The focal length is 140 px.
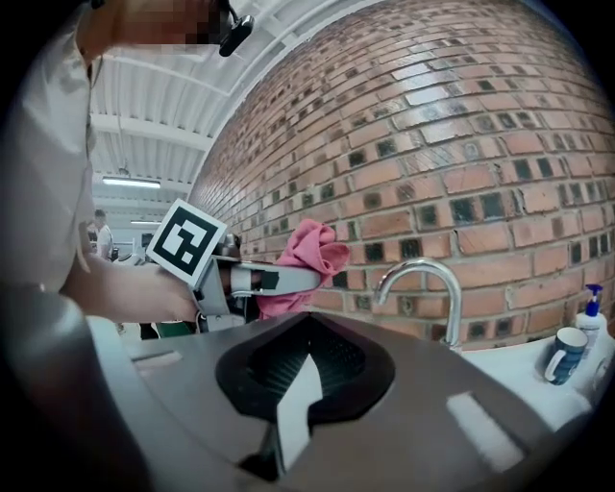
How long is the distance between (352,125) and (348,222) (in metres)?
0.282

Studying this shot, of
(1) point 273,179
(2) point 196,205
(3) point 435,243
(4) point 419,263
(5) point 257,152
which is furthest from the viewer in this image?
(2) point 196,205

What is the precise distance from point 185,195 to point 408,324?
474.1 cm

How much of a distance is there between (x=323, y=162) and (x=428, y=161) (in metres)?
0.275

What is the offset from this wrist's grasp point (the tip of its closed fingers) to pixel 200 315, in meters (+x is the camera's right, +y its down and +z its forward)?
(-0.109, 0.025, 0.016)

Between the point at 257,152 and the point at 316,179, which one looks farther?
the point at 257,152

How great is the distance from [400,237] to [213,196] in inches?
55.19

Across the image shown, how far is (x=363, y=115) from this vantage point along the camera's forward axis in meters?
0.311

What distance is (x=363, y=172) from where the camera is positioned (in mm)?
324

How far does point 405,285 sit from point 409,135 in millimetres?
341

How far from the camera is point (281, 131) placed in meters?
0.530

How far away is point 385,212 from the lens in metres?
0.296

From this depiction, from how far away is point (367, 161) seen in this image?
31.6 cm

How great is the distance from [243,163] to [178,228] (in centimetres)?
81.9

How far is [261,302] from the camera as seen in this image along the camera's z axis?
0.520 feet

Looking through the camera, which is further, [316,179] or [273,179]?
[273,179]

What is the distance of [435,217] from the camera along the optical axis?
23.0cm

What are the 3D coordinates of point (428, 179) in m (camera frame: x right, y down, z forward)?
(0.244, -0.131, 0.235)

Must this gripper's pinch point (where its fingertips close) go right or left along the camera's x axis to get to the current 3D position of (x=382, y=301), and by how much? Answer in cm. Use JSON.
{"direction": "right", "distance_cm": 13.1}

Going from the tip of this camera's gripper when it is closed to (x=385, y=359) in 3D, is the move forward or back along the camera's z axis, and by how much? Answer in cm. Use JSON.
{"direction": "back", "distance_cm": 5.9}

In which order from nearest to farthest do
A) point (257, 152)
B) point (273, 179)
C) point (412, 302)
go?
point (412, 302) → point (273, 179) → point (257, 152)

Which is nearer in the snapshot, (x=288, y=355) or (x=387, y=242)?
(x=288, y=355)

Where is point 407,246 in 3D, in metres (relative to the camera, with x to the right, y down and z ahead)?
(0.204, 0.008, 0.267)

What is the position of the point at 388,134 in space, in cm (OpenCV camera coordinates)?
(19.2, -26.4, 27.7)

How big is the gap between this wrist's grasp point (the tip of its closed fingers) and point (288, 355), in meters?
0.034

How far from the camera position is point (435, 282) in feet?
0.750

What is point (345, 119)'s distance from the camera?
34.6cm
